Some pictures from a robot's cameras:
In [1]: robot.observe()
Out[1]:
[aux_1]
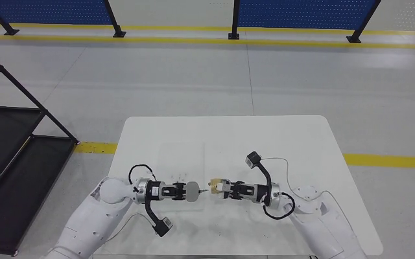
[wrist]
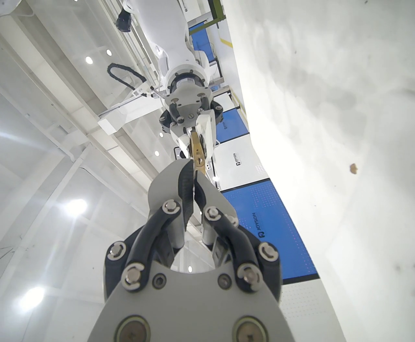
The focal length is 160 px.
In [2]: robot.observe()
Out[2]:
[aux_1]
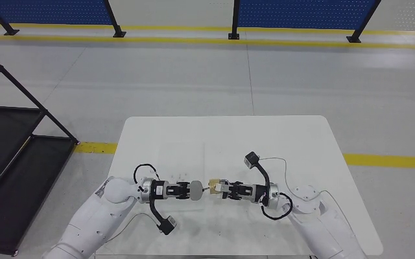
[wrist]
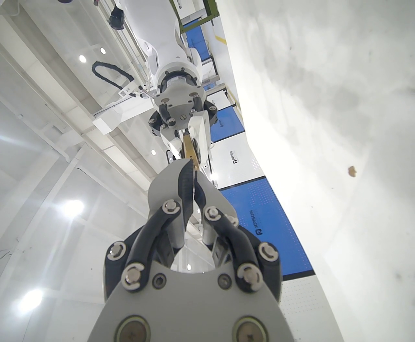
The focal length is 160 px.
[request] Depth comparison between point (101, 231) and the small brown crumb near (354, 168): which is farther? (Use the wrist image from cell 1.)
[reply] point (101, 231)
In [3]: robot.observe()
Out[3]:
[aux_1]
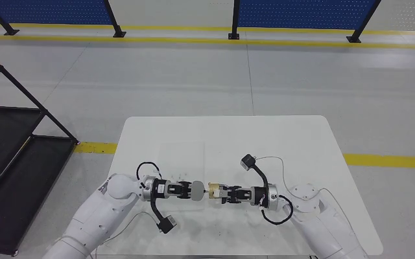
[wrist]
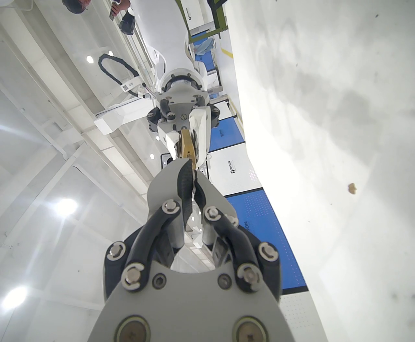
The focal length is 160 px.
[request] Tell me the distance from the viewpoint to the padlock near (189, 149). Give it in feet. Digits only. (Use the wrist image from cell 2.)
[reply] 0.5
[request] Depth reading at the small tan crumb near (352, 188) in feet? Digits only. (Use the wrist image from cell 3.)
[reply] 0.5
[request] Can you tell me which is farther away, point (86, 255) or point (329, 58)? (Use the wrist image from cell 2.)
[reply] point (86, 255)
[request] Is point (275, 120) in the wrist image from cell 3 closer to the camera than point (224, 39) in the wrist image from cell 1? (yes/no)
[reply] yes
